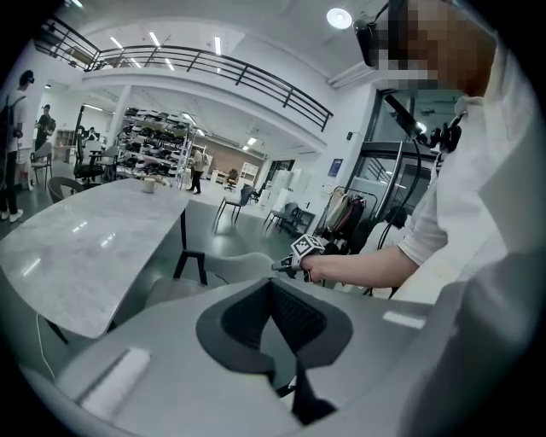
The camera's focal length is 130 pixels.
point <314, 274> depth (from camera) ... 388 mm
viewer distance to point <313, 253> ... 427 mm
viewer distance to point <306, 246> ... 430 mm
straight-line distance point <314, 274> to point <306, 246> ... 97 mm
